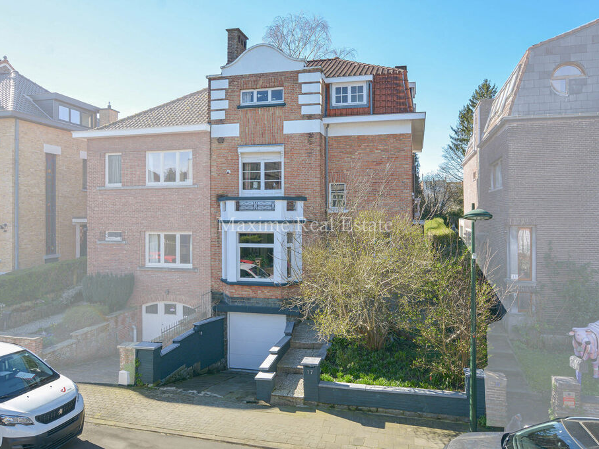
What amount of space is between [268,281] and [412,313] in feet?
20.9

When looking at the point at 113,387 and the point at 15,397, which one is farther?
the point at 113,387

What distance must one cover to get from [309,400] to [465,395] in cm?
363

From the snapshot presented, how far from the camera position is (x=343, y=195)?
1615cm

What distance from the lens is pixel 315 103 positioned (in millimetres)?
15633

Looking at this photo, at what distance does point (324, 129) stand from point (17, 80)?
19715 millimetres

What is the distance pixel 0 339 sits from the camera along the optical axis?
44.3 feet

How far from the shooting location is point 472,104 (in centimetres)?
3923

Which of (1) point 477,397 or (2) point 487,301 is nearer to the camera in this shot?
(1) point 477,397

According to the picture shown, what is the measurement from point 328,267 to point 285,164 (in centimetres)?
627

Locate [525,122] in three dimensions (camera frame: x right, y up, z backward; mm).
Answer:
(8153, 3686, -14540)

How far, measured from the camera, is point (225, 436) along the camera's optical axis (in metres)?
8.31

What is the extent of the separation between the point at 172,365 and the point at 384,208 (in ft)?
30.3

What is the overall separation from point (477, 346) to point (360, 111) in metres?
9.99

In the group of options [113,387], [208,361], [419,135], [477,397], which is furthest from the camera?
[419,135]

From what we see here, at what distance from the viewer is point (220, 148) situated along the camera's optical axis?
16.6 m

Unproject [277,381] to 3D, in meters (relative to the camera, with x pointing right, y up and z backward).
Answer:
(-0.62, -4.35, -11.28)

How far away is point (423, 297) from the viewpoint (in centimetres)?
1061

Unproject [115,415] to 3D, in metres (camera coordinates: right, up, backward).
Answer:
(-4.20, -4.37, -9.33)

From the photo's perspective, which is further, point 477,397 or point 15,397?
point 477,397

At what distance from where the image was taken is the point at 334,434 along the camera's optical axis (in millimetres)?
8461

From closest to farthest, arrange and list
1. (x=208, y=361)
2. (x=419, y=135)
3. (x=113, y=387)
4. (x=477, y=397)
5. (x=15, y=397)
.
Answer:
(x=15, y=397)
(x=477, y=397)
(x=113, y=387)
(x=208, y=361)
(x=419, y=135)

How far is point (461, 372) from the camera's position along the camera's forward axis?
970cm
